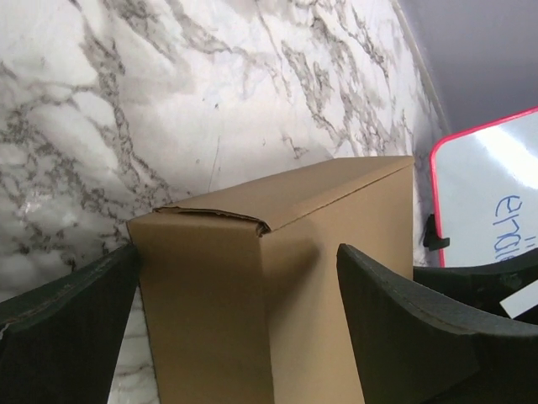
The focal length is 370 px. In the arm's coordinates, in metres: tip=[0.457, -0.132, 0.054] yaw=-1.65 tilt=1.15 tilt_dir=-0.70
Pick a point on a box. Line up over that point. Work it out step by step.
Box: at (249, 334)
Spot straight below the gripper: (236, 252)
Error right in the image ≈ -0.012 m (as if seen from straight overhead; perspective puts the point's pixel right of the landing spot)
Error up in the image ≈ -0.026 m
Image right, in the arm's axes = (cos(yaw), sin(yaw)) = (cos(-1.65), sin(-1.65)) = (-0.079, -0.997)
Image up, in the arm's axes = (-sin(yaw), cos(yaw)) = (0.997, -0.079)
Move = error right × image right + error up × image up = -0.012 × (-0.079, -0.997) + (-0.026) × (0.997, -0.079) = (-0.025, 0.014) m
Target = tip + move = (0.457, -0.132) + (-0.025, 0.014) = (0.432, -0.118) m
Distance to move = √((-0.025)² + 0.014²) = 0.029 m
Lined up before moving (within 0.02 m)? 0.029 ≥ 0.02, so no
